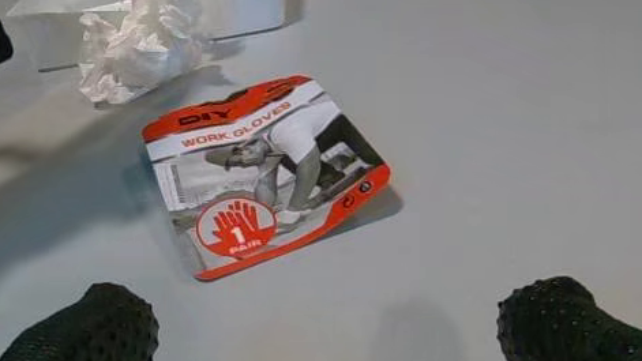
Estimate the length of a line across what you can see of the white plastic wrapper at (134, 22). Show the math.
Actual size ≈ 6.0 cm
Opposite edges: (82, 23), (201, 21)
Size in the image = √((201 - 82)² + (23 - 21)²) = 119 px
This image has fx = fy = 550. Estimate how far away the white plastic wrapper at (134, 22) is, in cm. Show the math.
Distance = focal length · actual size / size in the image = 550 · 6.0 / 119 = 27.7 cm
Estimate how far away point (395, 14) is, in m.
0.279
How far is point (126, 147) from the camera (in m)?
0.233
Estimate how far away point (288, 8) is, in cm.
30.7
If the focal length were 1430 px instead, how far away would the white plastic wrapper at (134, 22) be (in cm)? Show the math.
Distance = focal length · actual size / size in the image = 1430 · 6.0 / 119 = 72.1 cm
